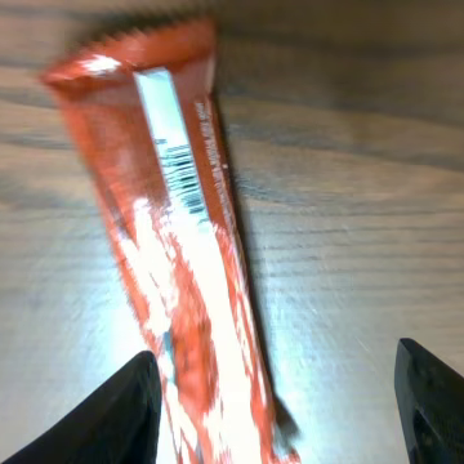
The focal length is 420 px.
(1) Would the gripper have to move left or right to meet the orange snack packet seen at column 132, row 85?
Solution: Left.
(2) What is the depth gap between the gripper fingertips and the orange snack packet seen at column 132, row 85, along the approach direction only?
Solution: 5.3 centimetres.
